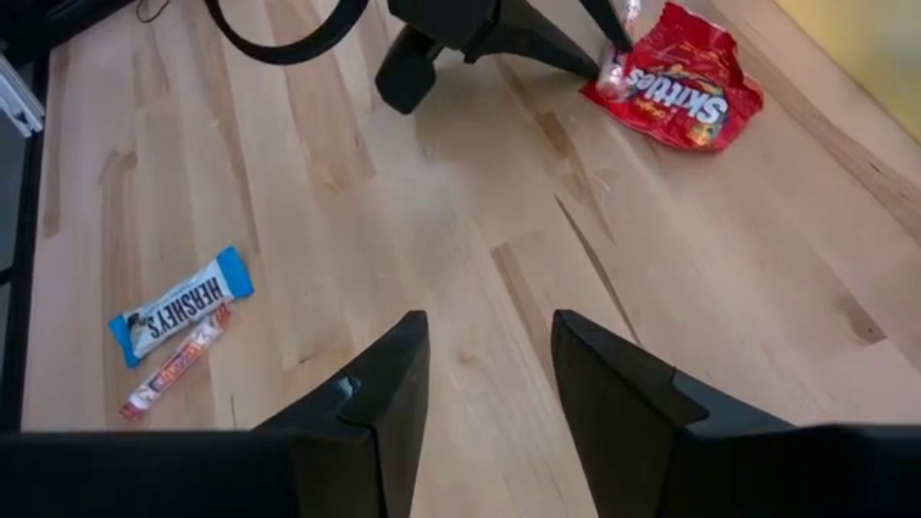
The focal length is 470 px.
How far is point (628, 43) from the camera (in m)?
0.255
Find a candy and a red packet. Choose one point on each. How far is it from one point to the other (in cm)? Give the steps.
Candy: at (141, 328), depth ≈ 28.0 cm
Red packet: at (692, 102), depth ≈ 23.6 cm
Offset across the image ≈ 33.3 cm
Depth offset = 28.0 − 23.6 = 4.4 cm
Straight-line distance = √(offset across the image² + depth offset²) = √(33.3² + 4.4²) = 33.6 cm
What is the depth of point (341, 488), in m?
0.046
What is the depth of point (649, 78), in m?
0.250
